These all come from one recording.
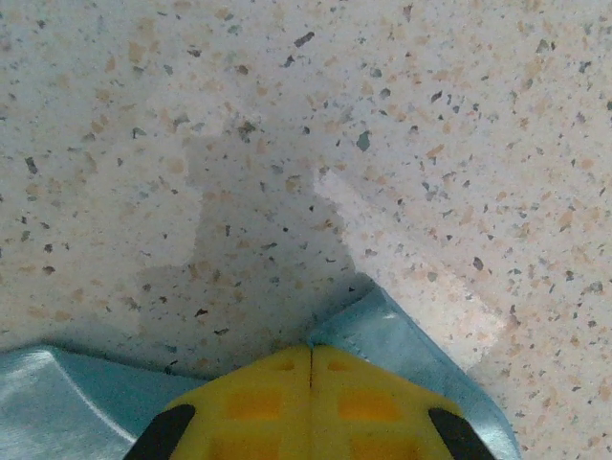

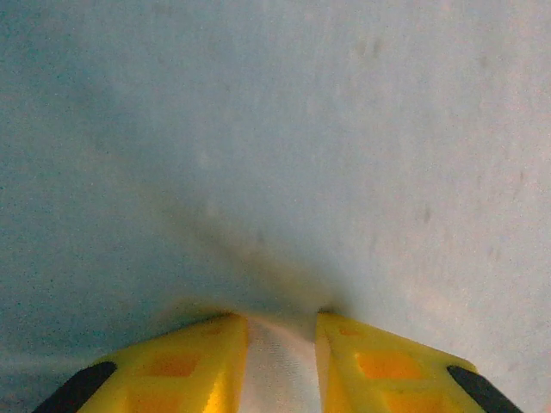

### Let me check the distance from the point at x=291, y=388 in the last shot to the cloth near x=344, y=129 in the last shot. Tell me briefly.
Close to 8.7 cm.

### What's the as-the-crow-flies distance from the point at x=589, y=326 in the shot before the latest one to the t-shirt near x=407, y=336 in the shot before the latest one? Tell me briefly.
Somewhere around 5.9 cm.

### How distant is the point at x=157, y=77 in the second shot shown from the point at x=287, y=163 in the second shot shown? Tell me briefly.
Approximately 3.4 cm.

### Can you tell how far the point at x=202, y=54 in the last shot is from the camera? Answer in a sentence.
It's about 6.4 cm away.

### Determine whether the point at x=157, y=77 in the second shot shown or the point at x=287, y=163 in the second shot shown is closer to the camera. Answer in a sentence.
The point at x=157, y=77 in the second shot shown is in front.

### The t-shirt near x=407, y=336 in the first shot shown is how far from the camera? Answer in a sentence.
I'd say 9.0 cm.

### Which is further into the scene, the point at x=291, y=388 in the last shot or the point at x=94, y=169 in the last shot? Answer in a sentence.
I think the point at x=291, y=388 in the last shot.

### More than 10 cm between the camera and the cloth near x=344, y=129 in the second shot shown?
no

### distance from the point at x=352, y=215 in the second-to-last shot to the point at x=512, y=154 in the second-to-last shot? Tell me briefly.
Just about 4.5 cm.

